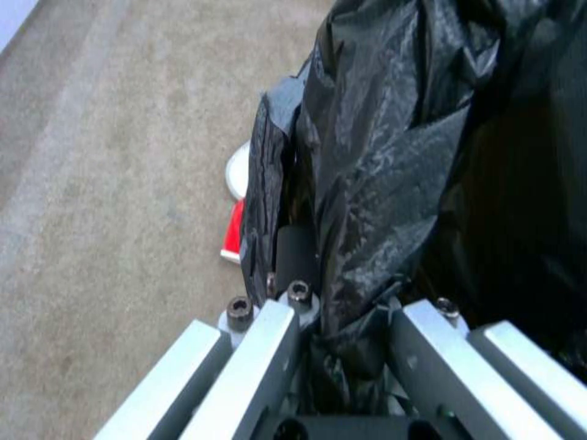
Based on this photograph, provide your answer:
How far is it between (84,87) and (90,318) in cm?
44.8

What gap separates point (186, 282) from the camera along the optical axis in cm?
47.2

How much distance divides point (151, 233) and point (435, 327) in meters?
0.509

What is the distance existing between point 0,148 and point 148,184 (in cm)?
28.1

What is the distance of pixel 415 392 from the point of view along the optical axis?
0.083 metres

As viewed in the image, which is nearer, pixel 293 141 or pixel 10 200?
pixel 293 141

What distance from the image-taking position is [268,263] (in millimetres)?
127

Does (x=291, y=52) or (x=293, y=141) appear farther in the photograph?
(x=291, y=52)

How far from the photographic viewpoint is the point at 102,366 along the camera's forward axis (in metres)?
0.397

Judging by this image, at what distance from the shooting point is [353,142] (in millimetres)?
86

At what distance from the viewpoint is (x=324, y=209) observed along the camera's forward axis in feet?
0.306

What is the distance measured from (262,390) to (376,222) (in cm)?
4.5

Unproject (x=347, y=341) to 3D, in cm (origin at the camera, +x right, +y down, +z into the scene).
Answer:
(1.6, 2.7, 8.7)

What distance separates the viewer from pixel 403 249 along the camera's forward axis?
3.43 inches

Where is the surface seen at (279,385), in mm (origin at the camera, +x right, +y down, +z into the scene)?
(-4, 34, 79)

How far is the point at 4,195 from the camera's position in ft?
1.654

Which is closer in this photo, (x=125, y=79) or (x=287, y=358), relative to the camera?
(x=287, y=358)
